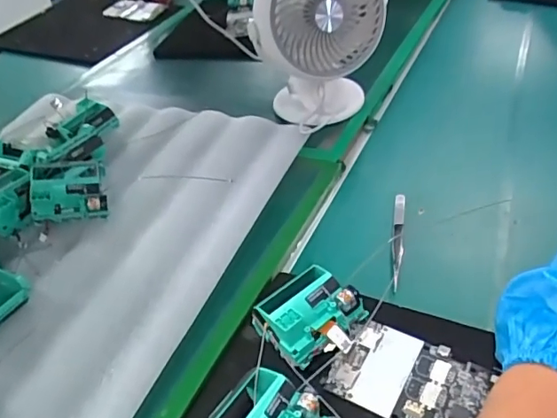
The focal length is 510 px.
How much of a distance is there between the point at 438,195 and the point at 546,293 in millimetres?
689

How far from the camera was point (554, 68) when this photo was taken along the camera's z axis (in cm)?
90.5

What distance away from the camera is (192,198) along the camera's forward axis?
538 millimetres

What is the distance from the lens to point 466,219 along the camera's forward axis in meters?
1.028

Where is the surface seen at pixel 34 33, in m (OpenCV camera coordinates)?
(-0.491, -0.355, 1.042)

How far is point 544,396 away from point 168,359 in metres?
0.255

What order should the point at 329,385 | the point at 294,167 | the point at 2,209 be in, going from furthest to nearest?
the point at 294,167 → the point at 2,209 → the point at 329,385

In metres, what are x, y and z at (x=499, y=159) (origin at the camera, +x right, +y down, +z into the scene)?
(0.438, -0.098, 0.997)

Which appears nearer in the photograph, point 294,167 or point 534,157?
point 294,167

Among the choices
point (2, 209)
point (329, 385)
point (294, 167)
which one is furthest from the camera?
point (294, 167)

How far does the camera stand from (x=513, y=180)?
1.011 meters

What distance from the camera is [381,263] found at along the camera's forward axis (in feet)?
2.395

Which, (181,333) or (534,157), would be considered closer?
(181,333)

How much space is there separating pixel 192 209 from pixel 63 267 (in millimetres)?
131

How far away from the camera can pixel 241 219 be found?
0.511 m

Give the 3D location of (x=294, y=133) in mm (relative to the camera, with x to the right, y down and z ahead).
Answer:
(20, -91, 613)

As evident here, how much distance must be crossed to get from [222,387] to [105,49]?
29.88 inches

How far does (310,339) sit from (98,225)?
0.264m

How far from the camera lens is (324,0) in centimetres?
53.5

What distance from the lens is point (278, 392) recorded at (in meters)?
0.328

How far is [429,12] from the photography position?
0.889 meters

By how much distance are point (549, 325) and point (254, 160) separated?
0.365 metres

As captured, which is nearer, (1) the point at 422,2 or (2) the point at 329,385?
(2) the point at 329,385
